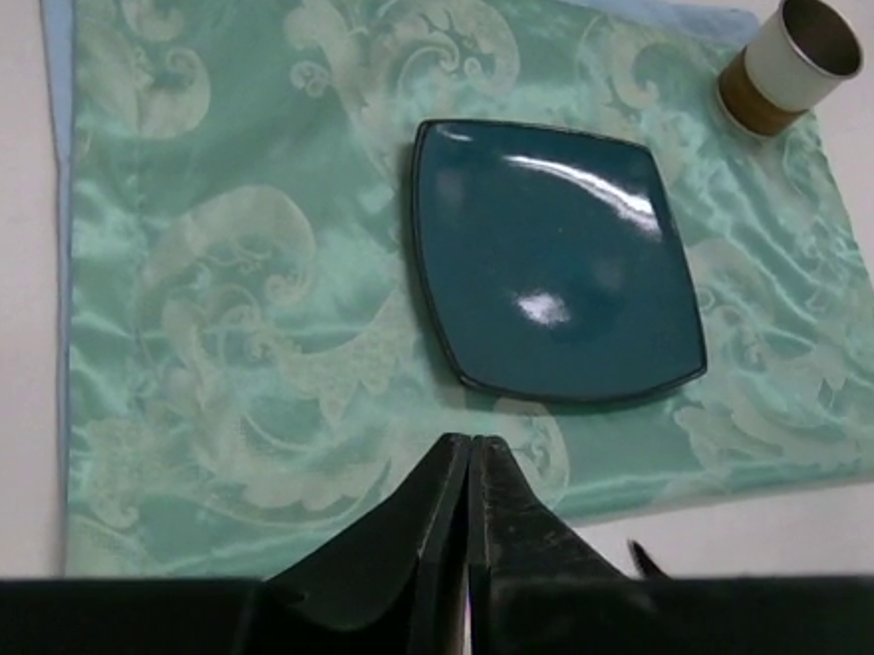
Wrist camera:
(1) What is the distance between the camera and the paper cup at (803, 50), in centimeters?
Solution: About 59.2 cm
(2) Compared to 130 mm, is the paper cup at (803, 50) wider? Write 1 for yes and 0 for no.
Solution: 0
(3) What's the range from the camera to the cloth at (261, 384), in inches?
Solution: About 15.1 in
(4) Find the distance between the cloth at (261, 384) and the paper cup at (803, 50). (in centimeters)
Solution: About 47.9 cm
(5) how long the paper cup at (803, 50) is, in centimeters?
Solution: About 10.5 cm
